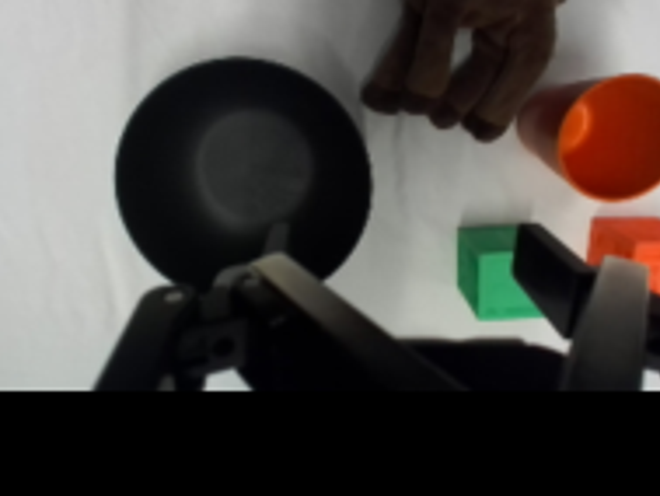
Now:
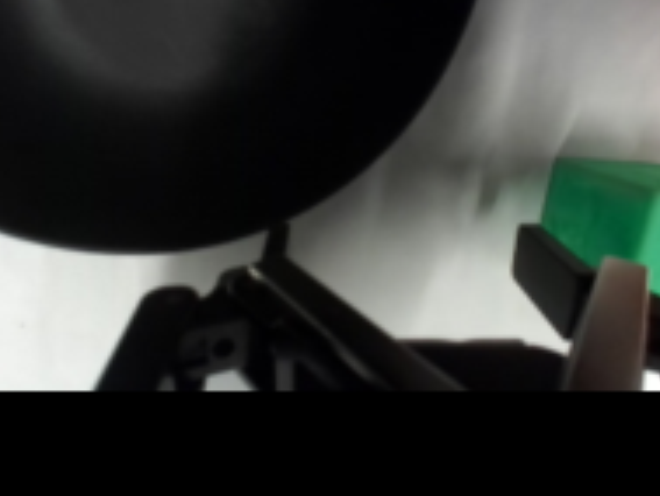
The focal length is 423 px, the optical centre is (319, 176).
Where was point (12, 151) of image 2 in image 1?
[208, 266]
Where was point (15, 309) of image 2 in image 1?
hidden
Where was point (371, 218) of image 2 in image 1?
[365, 268]
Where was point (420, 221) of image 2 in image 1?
[390, 267]
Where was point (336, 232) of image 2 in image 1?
[348, 277]
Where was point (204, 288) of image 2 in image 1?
hidden
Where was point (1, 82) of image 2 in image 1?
[197, 236]
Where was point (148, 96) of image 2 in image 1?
[252, 227]
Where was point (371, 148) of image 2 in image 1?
[343, 256]
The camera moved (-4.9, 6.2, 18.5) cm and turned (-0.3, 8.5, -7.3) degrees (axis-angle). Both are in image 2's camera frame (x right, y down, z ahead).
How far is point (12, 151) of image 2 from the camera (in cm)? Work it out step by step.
In image 1: (208, 266)
Lens distortion: small
With the camera's turn undone = (208, 266) rotated by (0.3, -8.5, 7.3) degrees = (127, 249)
Shift in x = 127 - 12 = 115 px
Pixels from centre = 127 - 319 = -192 px
Depth = (focal length × move right - pixels from centre × move ahead) / shift = (423 × (-4.9) - (-192) × 18.5) / 115 = (-2072.7 - (-3552)) / 115 = 1479.3 / 115 = 12.9 cm
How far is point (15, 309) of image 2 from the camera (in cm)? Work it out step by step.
In image 1: hidden, so can't triangulate
Estimated depth ≈ 18.1 cm
